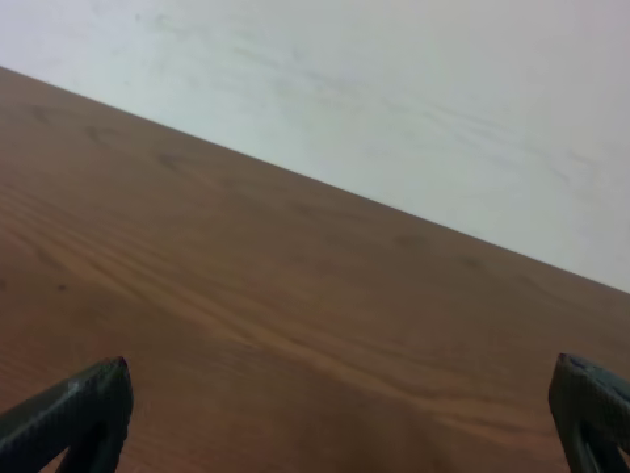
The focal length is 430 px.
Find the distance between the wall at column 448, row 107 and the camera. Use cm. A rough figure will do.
54 cm

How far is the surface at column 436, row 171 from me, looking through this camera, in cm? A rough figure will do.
58 cm

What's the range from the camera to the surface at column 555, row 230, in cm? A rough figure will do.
57 cm

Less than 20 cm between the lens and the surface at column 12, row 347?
no

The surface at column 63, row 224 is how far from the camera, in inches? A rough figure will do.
16 in

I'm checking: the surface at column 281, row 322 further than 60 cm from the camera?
no

